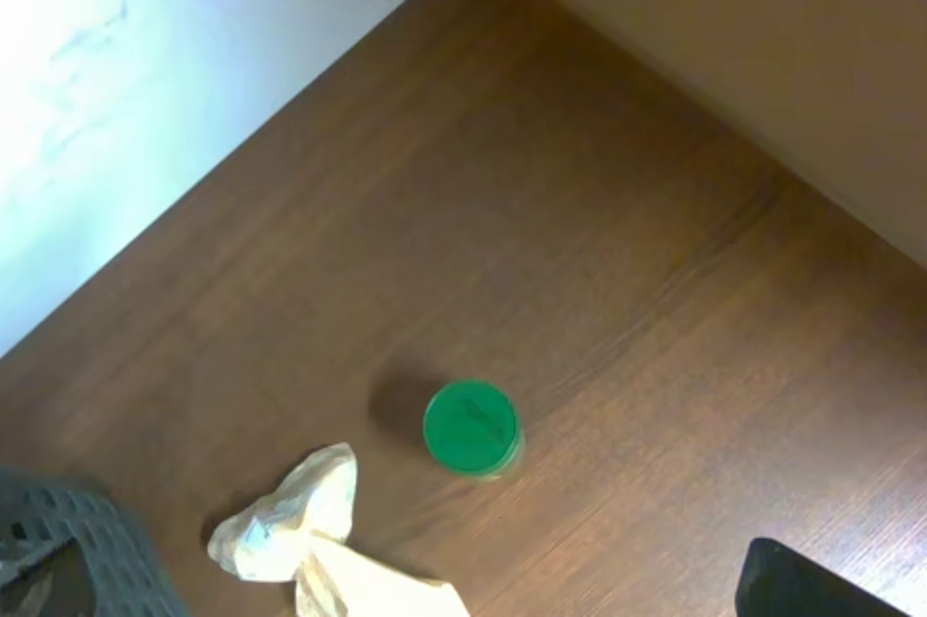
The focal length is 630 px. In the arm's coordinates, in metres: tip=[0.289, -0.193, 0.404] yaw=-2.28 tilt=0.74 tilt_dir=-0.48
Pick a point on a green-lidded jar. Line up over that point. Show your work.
Green-lidded jar: pixel (472, 423)
Where the gripper would land: (531, 539)
Offset right in the image: about -0.034 m
Offset up in the image: about 0.079 m
Image right, in the arm's axes = (cos(yaw), sin(yaw)) = (cos(-2.28), sin(-2.28)) = (-0.651, -0.759)
Image up, in the arm's axes = (-sin(yaw), cos(yaw)) = (0.759, -0.651)
Move = offset right * image right + offset up * image up = -0.034 * (-0.651, -0.759) + 0.079 * (0.759, -0.651) = (0.082, -0.026) m
New position = tip + move = (0.289, -0.193) + (0.082, -0.026) = (0.371, -0.219) m
Length of the move = sqrt(0.082^2 + (-0.026)^2) = 0.086 m
Lined up before moving (within 0.02 m)? 0.086 >= 0.02, so no
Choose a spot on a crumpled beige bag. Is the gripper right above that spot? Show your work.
Crumpled beige bag: pixel (331, 566)
Where the gripper would land: (531, 539)
Offset right in the image: about -0.140 m
Offset up in the image: about -0.018 m
Image right, in the arm's axes = (cos(yaw), sin(yaw)) = (cos(-2.28), sin(-2.28)) = (-0.651, -0.759)
Image up, in the arm's axes = (-sin(yaw), cos(yaw)) = (0.759, -0.651)
Move = offset right * image right + offset up * image up = -0.140 * (-0.651, -0.759) + (-0.018) * (0.759, -0.651) = (0.077, 0.118) m
New position = tip + move = (0.289, -0.193) + (0.077, 0.118) = (0.366, -0.075) m
Length of the move = sqrt(0.077^2 + 0.118^2) = 0.141 m
Lined up (within 0.02 m)? 0.141 >= 0.02, so no
